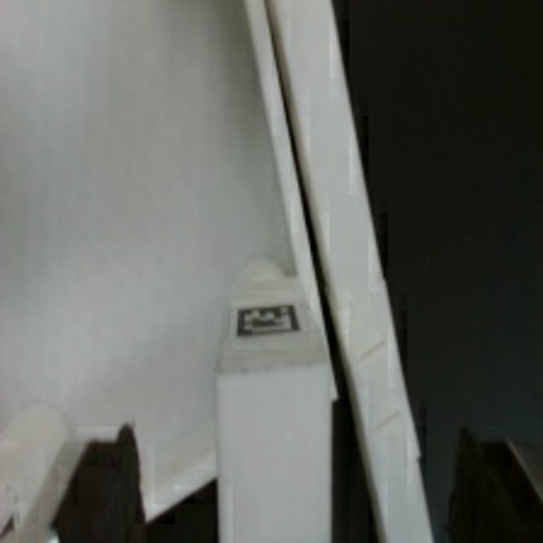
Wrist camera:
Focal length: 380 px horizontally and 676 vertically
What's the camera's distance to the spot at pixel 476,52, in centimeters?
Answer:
Approximately 18.3cm.
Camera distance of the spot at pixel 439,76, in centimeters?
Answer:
Approximately 18.3cm.
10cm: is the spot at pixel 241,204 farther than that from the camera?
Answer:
Yes.
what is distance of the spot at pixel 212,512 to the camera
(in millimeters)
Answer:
Approximately 199mm.
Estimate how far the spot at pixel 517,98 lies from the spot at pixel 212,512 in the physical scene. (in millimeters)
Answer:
Approximately 192mm.
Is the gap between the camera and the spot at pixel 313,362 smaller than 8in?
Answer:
Yes.
